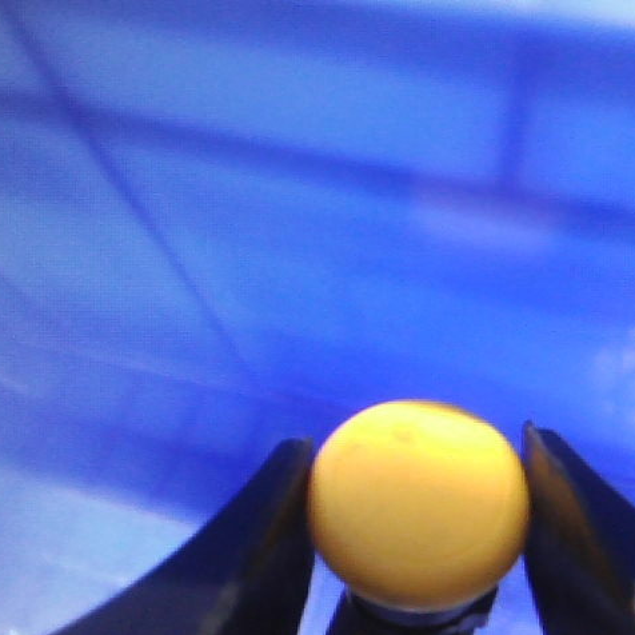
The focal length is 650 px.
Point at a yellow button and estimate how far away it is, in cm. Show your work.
Position in the image: (420, 502)
Edge pixels: (308, 506), (528, 506)
Size in pixels = 528 − 308 = 220 px
Actual size ≈ 3.1 cm
Distance = focal length × actual size / size in pixels = 650 × 3.1 / 220 = 9.2 cm
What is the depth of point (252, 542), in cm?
8.0
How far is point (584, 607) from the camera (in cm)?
6.8
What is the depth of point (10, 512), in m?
0.194
